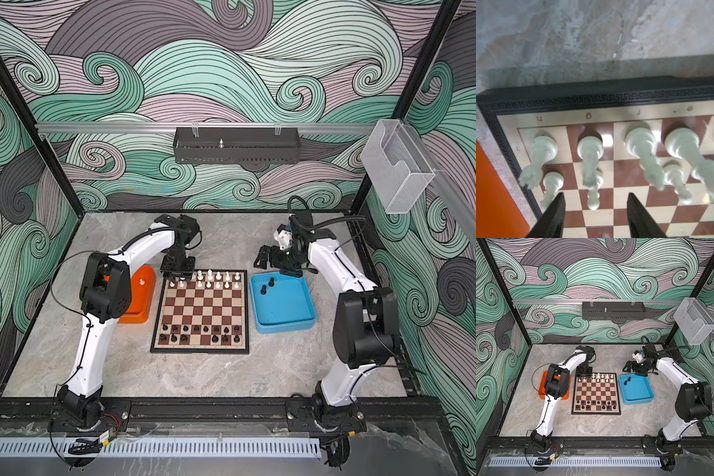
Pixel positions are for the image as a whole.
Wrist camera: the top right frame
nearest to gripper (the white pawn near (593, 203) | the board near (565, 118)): The white pawn.
